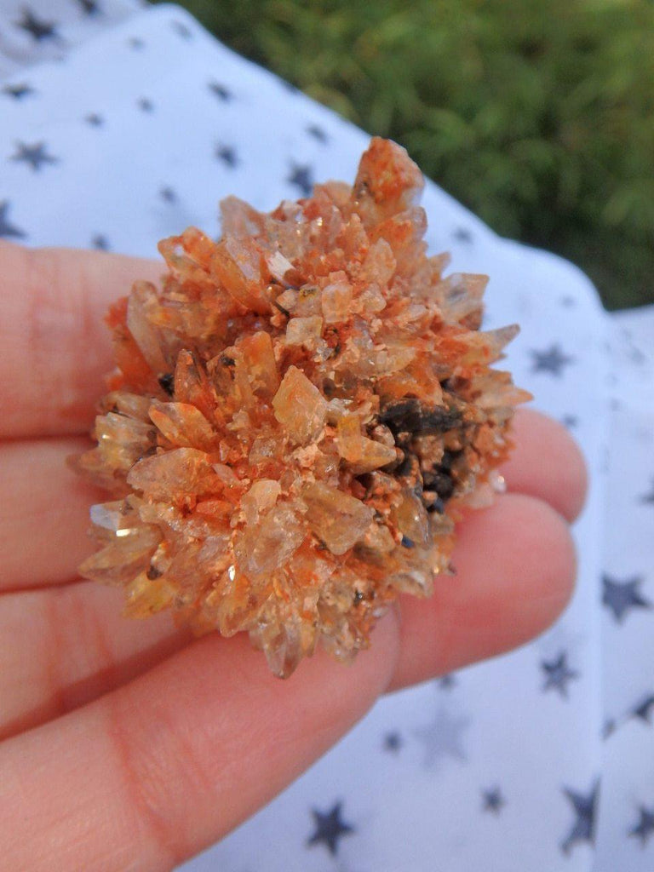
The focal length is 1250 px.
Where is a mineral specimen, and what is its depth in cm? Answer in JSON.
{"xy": [295, 418], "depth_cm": 11.1}
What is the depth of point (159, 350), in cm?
12.3
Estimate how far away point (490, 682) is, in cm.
15.6
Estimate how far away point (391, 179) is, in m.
0.121
